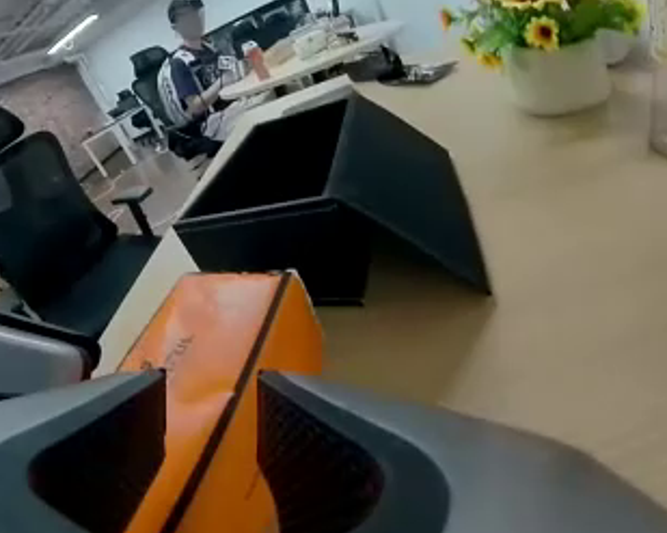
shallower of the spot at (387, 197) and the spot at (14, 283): spot at (387, 197)
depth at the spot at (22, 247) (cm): 83.2
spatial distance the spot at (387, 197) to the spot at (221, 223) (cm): 11.0
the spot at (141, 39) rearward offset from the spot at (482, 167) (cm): 317.3
